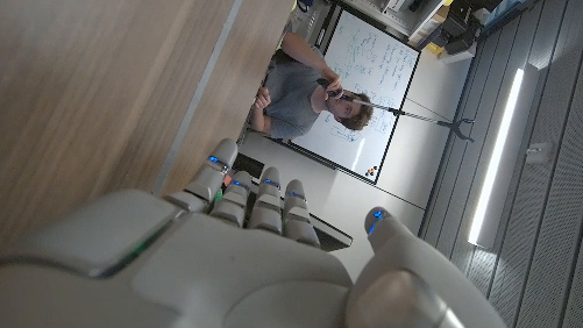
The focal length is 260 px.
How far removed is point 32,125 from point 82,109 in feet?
0.079

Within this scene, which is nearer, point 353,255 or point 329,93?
point 329,93

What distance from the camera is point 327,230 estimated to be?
712 millimetres

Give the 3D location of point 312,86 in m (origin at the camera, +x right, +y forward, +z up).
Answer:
(0.130, 1.505, 0.416)

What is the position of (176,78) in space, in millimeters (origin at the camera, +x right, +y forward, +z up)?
(-91, 220, 63)

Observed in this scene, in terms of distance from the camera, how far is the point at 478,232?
1.581 metres

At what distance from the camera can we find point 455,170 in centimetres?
217.3

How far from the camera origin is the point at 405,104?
94.03 inches

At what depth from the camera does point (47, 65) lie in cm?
11.9

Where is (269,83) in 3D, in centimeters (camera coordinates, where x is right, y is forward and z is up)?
(-11.2, 144.1, 40.8)

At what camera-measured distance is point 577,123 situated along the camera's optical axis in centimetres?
133.9

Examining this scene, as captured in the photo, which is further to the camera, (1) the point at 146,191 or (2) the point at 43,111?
(1) the point at 146,191

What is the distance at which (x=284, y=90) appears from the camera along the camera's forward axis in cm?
148.1

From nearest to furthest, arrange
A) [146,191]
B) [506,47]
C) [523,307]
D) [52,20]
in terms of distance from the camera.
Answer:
[52,20] → [146,191] → [523,307] → [506,47]

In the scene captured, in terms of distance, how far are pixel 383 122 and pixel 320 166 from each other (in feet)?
2.122

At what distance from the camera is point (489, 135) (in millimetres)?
1946

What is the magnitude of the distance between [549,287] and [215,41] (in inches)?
70.86

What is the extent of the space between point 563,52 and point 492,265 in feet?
4.718

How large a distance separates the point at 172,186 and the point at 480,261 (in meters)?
2.008

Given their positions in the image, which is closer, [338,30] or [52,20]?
[52,20]

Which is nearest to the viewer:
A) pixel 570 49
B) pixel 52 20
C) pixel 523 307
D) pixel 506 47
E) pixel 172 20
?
pixel 52 20

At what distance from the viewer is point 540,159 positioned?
1468 millimetres

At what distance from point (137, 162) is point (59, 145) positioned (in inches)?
2.92
